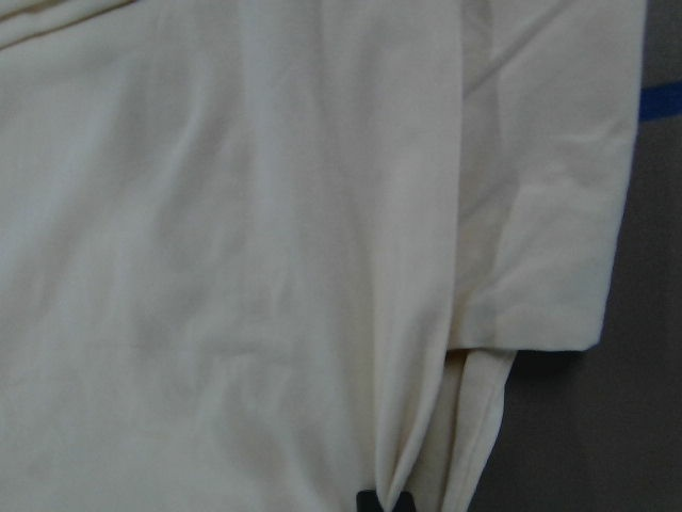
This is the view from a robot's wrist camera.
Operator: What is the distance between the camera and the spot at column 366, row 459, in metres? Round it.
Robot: approximately 0.16 metres
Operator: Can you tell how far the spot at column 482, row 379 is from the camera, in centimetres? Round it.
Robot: approximately 16 centimetres
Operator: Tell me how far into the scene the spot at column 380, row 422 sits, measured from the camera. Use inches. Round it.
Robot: approximately 6 inches
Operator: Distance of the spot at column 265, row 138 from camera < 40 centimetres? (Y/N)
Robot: Y
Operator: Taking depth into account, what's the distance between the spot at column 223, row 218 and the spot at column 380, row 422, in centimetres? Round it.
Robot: approximately 9 centimetres
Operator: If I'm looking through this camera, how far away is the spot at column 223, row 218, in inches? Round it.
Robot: approximately 7 inches
